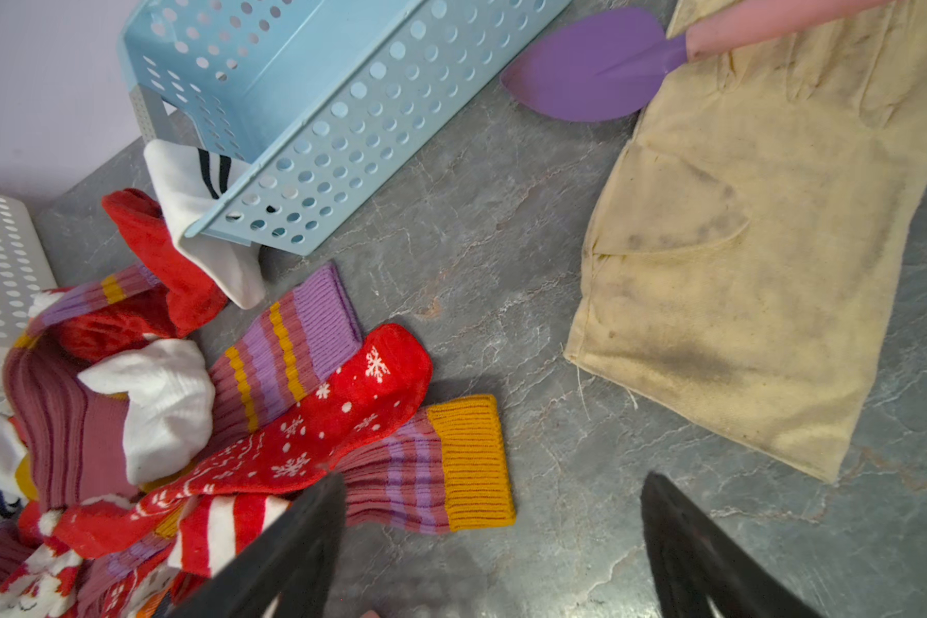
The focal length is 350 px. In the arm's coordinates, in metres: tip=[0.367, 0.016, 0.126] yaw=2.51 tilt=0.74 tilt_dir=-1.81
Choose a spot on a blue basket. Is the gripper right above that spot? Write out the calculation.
Blue basket: pixel (248, 78)
Where the gripper would land: (556, 437)
Error right in the image ≈ -0.267 m
Error up in the image ≈ 0.280 m
Image right, in the arm's axes = (cos(yaw), sin(yaw)) = (cos(2.51), sin(2.51)) = (-0.807, 0.590)
Image up, in the arm's axes = (-sin(yaw), cos(yaw)) = (-0.590, -0.807)
Move = error right × image right + error up × image up = -0.267 × (-0.807, 0.590) + 0.280 × (-0.590, -0.807) = (0.050, -0.383) m
Goal = tip + move = (0.367, 0.016) + (0.050, -0.383) = (0.417, -0.367) m
Distance to move = √(0.050² + (-0.383)²) = 0.386 m
Lined up (within 0.02 m)? 0.386 ≥ 0.02, so no
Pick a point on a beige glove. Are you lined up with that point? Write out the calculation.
Beige glove: pixel (746, 235)
Where the gripper would land: (556, 437)
Error right in the image ≈ 0.100 m
Error up in the image ≈ 0.097 m
Image right, in the arm's axes = (cos(yaw), sin(yaw)) = (cos(2.51), sin(2.51)) = (-0.807, 0.590)
Image up, in the arm's axes = (-sin(yaw), cos(yaw)) = (-0.590, -0.807)
Move = error right × image right + error up × image up = 0.100 × (-0.807, 0.590) + 0.097 × (-0.590, -0.807) = (-0.138, -0.019) m
Goal = tip + move = (0.367, 0.016) + (-0.138, -0.019) = (0.229, -0.003) m
Distance to move = √((-0.138)² + (-0.019)²) = 0.139 m
Lined up (within 0.02 m)? 0.139 ≥ 0.02, so no
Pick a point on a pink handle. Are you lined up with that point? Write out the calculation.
Pink handle: pixel (753, 22)
Where the gripper would land: (556, 437)
Error right in the image ≈ 0.111 m
Error up in the image ≈ 0.197 m
Image right, in the arm's axes = (cos(yaw), sin(yaw)) = (cos(2.51), sin(2.51)) = (-0.807, 0.590)
Image up, in the arm's axes = (-sin(yaw), cos(yaw)) = (-0.590, -0.807)
Move = error right × image right + error up × image up = 0.111 × (-0.807, 0.590) + 0.197 × (-0.590, -0.807) = (-0.206, -0.093) m
Goal = tip + move = (0.367, 0.016) + (-0.206, -0.093) = (0.161, -0.077) m
Distance to move = √((-0.206)² + (-0.093)²) = 0.226 m
Lined up (within 0.02 m)? 0.226 ≥ 0.02, so no
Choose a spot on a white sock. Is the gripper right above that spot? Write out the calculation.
White sock: pixel (159, 374)
Where the gripper would land: (556, 437)
Error right in the image ≈ -0.302 m
Error up in the image ≈ 0.032 m
Image right, in the arm's axes = (cos(yaw), sin(yaw)) = (cos(2.51), sin(2.51)) = (-0.807, 0.590)
Image up, in the arm's axes = (-sin(yaw), cos(yaw)) = (-0.590, -0.807)
Move = error right × image right + error up × image up = -0.302 × (-0.807, 0.590) + 0.032 × (-0.590, -0.807) = (0.225, -0.204) m
Goal = tip + move = (0.367, 0.016) + (0.225, -0.204) = (0.592, -0.188) m
Distance to move = √(0.225² + (-0.204)²) = 0.304 m
Lined up (within 0.02 m)? 0.304 ≥ 0.02, so no
